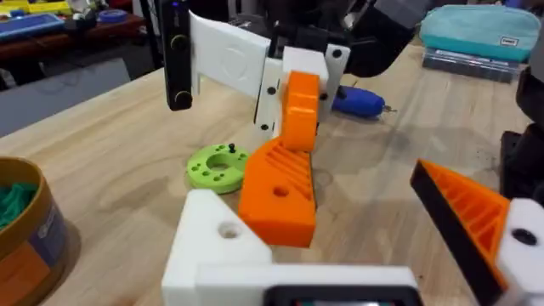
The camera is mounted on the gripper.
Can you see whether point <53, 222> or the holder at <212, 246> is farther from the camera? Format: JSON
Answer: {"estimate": "point <53, 222>"}
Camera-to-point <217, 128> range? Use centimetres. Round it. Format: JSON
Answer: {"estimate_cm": 53}
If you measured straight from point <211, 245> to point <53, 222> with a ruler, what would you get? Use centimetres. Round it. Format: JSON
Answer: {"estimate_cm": 24}
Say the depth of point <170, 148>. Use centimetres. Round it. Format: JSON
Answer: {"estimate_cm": 48}
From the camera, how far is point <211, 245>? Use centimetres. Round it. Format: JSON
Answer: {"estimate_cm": 13}
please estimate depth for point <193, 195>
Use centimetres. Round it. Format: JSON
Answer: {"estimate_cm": 15}
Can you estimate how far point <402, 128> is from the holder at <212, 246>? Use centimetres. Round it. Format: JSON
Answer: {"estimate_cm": 48}
